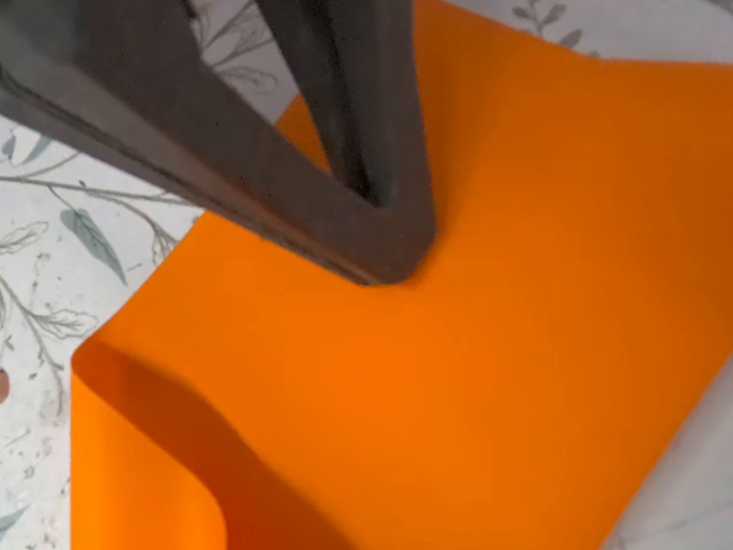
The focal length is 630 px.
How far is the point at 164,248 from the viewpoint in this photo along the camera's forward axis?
142mm

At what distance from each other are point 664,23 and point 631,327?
2.49 inches

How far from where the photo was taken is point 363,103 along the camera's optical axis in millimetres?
112

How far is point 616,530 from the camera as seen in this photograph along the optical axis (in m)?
0.11

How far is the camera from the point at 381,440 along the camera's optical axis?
0.12 metres

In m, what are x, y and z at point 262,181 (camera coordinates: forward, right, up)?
(0.090, -0.016, 0.013)

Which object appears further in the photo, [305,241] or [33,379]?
[33,379]

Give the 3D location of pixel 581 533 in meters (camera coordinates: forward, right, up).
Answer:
(0.108, 0.033, -0.039)

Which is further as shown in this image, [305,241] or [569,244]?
[569,244]

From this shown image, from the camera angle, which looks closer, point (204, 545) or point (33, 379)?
point (204, 545)

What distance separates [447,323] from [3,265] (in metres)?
0.11

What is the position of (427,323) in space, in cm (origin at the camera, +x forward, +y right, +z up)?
(12.4, 1.0, -0.9)

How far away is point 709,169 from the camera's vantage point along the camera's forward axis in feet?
0.42

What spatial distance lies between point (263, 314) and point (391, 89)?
0.05m

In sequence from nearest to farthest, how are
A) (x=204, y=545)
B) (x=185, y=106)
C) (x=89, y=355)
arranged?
(x=185, y=106) < (x=204, y=545) < (x=89, y=355)

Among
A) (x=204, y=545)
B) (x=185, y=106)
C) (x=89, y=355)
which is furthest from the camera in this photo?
(x=89, y=355)

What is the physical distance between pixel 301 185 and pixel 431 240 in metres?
0.04

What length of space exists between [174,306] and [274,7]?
5.9 cm

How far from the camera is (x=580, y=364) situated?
11.8cm

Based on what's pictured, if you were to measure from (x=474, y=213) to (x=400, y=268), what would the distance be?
0.02m

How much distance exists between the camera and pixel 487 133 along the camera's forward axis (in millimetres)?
139

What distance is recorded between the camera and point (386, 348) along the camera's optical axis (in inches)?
4.84

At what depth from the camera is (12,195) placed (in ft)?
0.51
